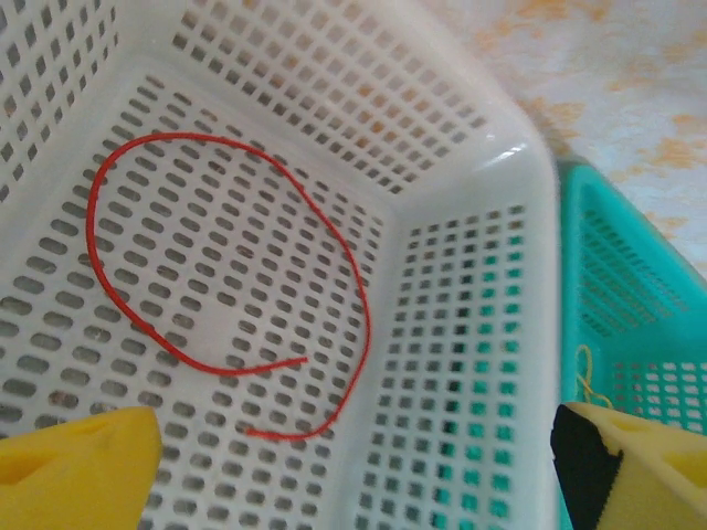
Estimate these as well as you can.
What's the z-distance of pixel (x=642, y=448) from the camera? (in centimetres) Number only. 6.9
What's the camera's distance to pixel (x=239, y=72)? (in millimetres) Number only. 242
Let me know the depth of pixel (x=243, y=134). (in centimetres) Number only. 25.5
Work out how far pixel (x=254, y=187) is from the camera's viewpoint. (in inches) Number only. 9.9
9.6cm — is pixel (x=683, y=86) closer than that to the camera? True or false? False
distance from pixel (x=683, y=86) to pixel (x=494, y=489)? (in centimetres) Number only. 23.4
